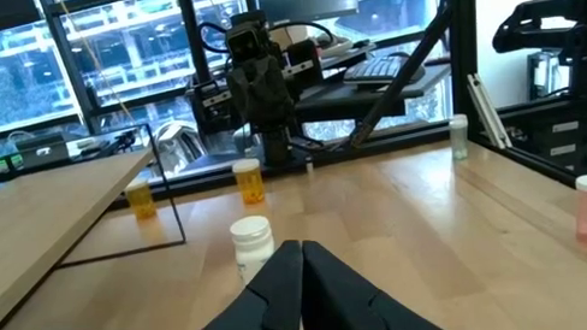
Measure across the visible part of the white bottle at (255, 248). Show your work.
Real span: about 3.9 cm
Edge pixels: (236, 253), (273, 244)
Apparent span = sqrt((273 - 236)^2 + (253 - 244)^2) = 38 px
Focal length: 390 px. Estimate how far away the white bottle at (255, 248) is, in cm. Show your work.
Depth = focal length * real span / apparent span = 390 * 3.9 / 38 = 40.0 cm
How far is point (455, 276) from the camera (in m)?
0.359
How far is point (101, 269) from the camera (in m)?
0.525
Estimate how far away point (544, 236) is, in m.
0.385
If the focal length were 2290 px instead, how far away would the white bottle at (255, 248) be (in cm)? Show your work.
Depth = focal length * real span / apparent span = 2290 * 3.9 / 38 = 235.0 cm
